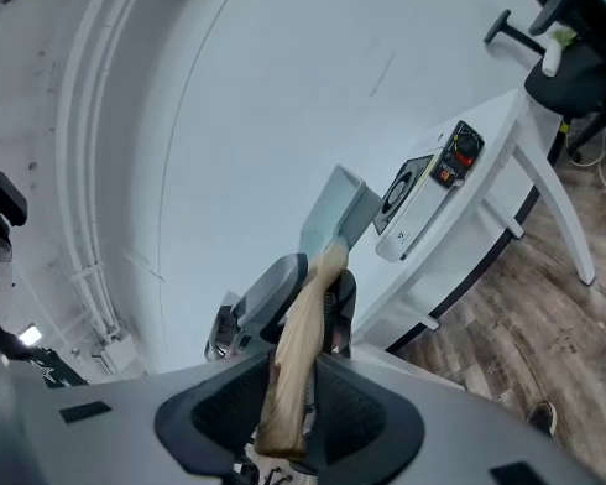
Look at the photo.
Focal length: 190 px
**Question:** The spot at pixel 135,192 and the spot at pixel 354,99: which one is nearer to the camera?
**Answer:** The spot at pixel 354,99

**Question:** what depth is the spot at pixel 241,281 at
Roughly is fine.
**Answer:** Roughly 4ft

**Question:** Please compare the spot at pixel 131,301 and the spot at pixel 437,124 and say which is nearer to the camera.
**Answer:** The spot at pixel 437,124

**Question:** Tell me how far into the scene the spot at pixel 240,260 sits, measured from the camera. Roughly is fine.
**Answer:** Roughly 4ft

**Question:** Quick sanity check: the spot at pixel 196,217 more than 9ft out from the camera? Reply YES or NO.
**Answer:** NO

